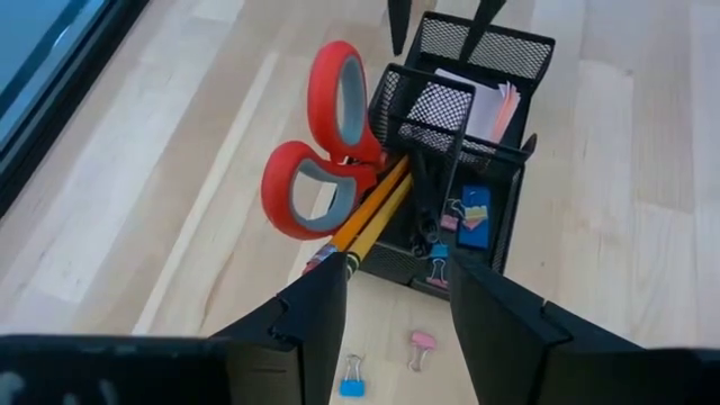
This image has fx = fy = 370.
range to the blue eraser at pixel (x=475, y=236) ... 27.2 cm
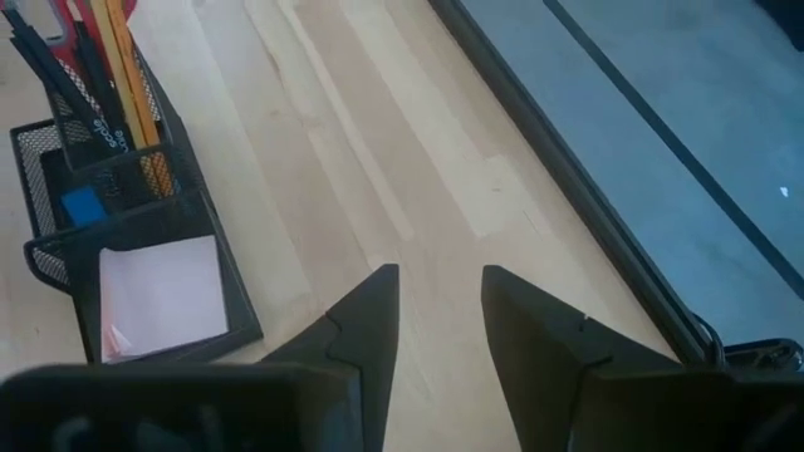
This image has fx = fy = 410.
range to the small blue eraser at pixel (x=82, y=207) ... 27.7 cm
